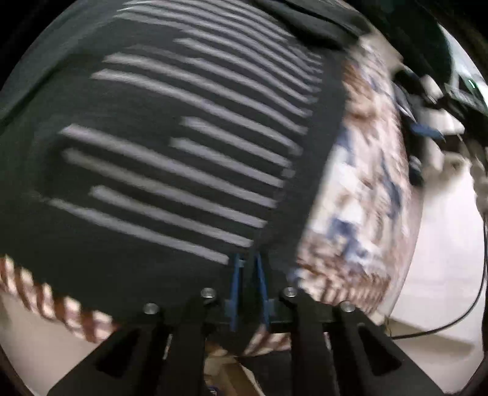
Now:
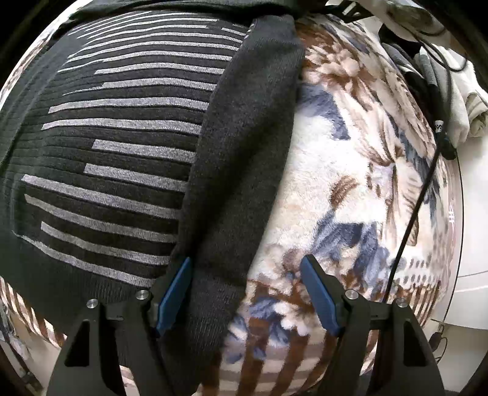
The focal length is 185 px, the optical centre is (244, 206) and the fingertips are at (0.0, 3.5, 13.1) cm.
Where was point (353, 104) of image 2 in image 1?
[358, 139]
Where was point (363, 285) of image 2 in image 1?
[344, 264]
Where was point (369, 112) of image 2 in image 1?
[367, 147]
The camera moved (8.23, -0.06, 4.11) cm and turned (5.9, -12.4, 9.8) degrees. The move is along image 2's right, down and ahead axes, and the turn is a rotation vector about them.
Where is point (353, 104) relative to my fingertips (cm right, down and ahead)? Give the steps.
In image 1: (358, 139)
Lens distortion: too large to triangulate
Depth by eye ≈ 14.0 cm
Right of the camera ≈ 10.7 cm
Down from the camera ≈ -10.0 cm
From the fingertips = (right, down, depth) - fingertips = (10.7, -10.0, 14.0) - (0.0, 3.5, 13.1) = (10.7, -13.5, 0.9) cm
Is that point where the fingertips would close? no
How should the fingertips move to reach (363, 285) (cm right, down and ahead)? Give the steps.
In image 1: (344, 264)
Lens distortion: significant, but it mostly cancels in the depth
Corrected for the turn = (344, 264) rotated by (-5.9, 12.4, -9.8) degrees = (422, 272)
Disparity in x = 422 - 363 = 59 px
Pixels from centre = 422 - 244 = 178 px
Depth = (focal length * move right - pixels from centre * move ahead) / disparity = (185 * 8.23 - 178 * 4.11) / 59 = (1522.55 - 731.58) / 59 = 790.97 / 59 = 13.4 cm
Right of the camera ≈ 10.9 cm
Down from the camera ≈ 7.3 cm
From the fingertips = (right, down, depth) - fingertips = (10.9, 7.3, 13.4) - (0.0, 3.5, 13.1) = (10.9, 3.8, 0.3) cm
Is that point where the fingertips would close? no
